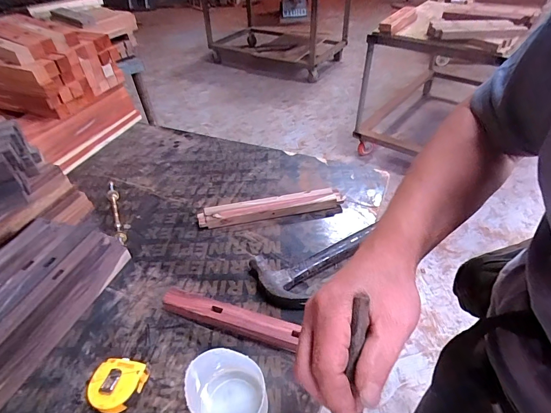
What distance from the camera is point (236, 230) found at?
70.2 centimetres

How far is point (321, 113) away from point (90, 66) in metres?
1.883

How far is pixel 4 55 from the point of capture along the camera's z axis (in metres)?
0.700

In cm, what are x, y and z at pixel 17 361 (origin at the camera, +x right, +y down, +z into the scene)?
(-36.5, 22.0, 47.3)

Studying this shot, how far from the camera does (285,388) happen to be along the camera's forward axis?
1.553ft

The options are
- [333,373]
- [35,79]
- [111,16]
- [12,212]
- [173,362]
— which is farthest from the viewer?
[111,16]

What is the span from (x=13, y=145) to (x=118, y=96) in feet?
1.373

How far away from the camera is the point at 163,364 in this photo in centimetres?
50.6

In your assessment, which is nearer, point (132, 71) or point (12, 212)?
point (12, 212)

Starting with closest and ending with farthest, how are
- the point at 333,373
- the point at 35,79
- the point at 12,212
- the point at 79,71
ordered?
the point at 333,373 → the point at 12,212 → the point at 35,79 → the point at 79,71

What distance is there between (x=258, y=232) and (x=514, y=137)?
480 millimetres

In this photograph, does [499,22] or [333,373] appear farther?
[499,22]

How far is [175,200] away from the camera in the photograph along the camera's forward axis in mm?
776

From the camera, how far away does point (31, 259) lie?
54.5 cm

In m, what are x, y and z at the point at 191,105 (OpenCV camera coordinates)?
(-0.633, -0.758, 2.515)

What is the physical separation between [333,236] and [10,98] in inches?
31.04

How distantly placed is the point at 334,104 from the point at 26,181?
228.1 cm

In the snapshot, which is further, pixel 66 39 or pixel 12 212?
pixel 66 39

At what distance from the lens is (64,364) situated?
51.2 centimetres

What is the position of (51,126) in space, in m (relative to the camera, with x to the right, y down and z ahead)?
(-0.520, -0.187, 0.779)

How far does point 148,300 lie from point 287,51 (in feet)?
8.420

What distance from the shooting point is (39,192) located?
617mm

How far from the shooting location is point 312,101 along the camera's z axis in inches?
102.09
